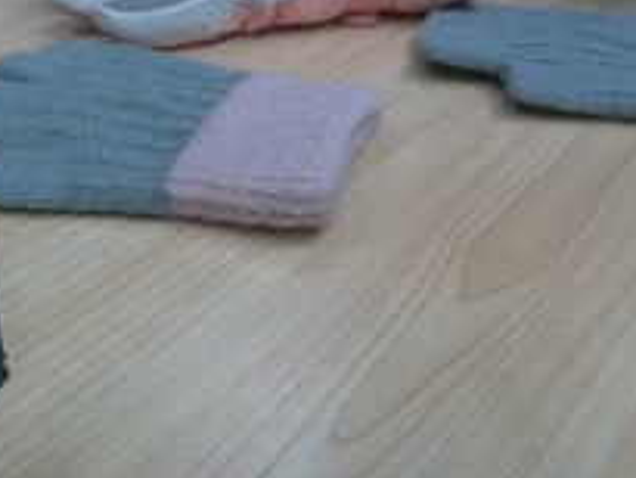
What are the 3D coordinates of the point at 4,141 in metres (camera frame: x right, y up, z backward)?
(-0.110, 0.034, -0.227)

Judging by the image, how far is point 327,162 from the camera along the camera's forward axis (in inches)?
8.24

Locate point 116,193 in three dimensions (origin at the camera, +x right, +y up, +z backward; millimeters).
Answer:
(-63, 14, -206)

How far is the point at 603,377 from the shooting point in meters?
0.170

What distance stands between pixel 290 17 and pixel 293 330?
0.190 metres

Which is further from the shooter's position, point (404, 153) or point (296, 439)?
point (404, 153)

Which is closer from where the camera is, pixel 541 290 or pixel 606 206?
pixel 541 290

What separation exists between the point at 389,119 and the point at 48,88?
0.133m

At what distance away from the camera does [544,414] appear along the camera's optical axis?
0.161 meters

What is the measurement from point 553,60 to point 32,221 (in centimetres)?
21.4

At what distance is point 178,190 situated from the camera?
20.6cm

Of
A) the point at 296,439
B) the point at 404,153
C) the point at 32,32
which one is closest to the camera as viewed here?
the point at 296,439

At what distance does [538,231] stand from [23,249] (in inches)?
6.18

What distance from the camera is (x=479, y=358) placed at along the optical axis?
17.3 cm

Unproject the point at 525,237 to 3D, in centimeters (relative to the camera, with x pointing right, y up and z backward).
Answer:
(6.3, 0.1, -21.2)

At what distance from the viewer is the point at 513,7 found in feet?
1.102

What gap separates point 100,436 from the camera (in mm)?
148

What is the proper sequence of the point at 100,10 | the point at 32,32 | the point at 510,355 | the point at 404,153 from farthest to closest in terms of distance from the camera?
1. the point at 32,32
2. the point at 100,10
3. the point at 404,153
4. the point at 510,355

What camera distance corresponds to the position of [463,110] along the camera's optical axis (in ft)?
0.898

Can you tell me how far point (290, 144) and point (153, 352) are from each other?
0.274ft

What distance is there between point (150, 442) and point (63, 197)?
0.092m

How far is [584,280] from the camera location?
197 millimetres

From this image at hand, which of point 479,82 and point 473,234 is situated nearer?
point 473,234
